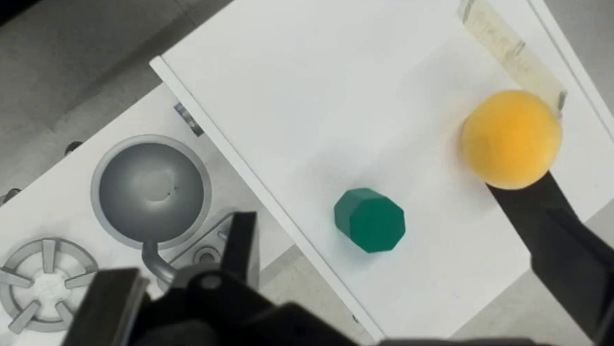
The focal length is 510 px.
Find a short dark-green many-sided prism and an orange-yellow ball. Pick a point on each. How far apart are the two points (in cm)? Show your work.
Short dark-green many-sided prism: at (370, 221), depth ≈ 33.3 cm
Orange-yellow ball: at (512, 139), depth ≈ 32.4 cm
Offset across the image ≈ 10.4 cm
Depth offset = 33.3 − 32.4 = 0.9 cm
Straight-line distance = √(offset across the image² + depth offset²) = √(10.4² + 0.9²) = 10.4 cm
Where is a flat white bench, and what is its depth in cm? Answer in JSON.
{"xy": [307, 48], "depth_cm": 35.2}
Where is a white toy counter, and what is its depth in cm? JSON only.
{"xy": [72, 215], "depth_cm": 69.3}
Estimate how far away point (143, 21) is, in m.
1.087
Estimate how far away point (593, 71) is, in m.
1.327
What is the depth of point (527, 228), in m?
0.400
